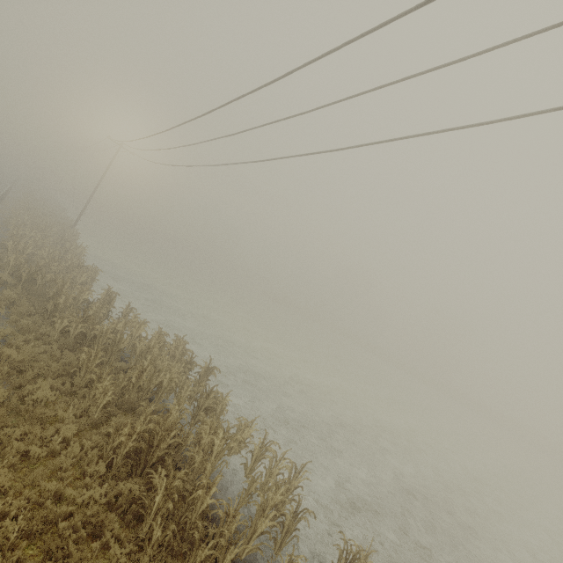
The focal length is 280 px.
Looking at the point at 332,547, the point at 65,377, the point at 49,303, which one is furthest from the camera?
the point at 49,303

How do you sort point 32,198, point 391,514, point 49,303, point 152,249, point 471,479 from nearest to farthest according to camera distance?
point 391,514, point 49,303, point 471,479, point 32,198, point 152,249

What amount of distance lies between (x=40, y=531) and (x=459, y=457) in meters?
28.5

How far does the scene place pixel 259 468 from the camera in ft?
36.2

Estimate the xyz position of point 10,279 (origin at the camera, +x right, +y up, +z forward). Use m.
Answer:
(-13.75, 0.11, 14.26)

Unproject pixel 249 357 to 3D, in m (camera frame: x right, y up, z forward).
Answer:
(-2.63, -6.22, 23.02)

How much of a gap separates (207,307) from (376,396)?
21.6 metres

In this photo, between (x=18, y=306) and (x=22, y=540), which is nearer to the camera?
(x=22, y=540)

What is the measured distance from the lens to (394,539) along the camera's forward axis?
10.8 metres

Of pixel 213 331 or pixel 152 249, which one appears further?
pixel 152 249

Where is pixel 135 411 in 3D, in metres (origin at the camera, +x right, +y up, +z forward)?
(-5.28, -4.70, 10.20)

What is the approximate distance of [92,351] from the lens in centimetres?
1047

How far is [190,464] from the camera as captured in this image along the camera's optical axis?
8617mm

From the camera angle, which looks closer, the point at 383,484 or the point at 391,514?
the point at 391,514

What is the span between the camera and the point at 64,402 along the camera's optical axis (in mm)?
9430
